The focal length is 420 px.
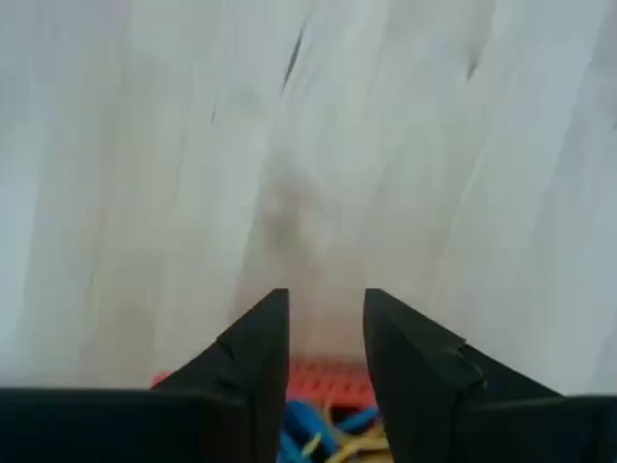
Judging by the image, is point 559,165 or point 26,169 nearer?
point 559,165

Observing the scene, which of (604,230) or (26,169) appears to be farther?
(26,169)

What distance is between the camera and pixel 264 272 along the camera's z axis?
9.18 inches

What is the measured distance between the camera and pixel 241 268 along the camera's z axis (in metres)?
0.235

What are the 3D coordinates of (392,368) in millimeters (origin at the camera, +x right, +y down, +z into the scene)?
(17, 27, 84)

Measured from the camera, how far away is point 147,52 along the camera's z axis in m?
0.230

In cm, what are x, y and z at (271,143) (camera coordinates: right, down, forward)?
(-2.0, -4.7, 22.4)

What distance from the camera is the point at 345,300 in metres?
0.228

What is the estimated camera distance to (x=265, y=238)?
0.231m

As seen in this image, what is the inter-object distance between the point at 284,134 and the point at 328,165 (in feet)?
0.095

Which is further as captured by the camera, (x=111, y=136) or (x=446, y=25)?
(x=111, y=136)

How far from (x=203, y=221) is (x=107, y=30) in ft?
0.404

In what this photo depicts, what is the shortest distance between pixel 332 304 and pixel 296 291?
2.1 centimetres

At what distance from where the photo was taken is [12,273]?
261mm

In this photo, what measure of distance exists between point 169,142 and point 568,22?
207 millimetres

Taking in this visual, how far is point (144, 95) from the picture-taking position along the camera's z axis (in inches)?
9.18

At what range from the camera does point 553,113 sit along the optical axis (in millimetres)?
202
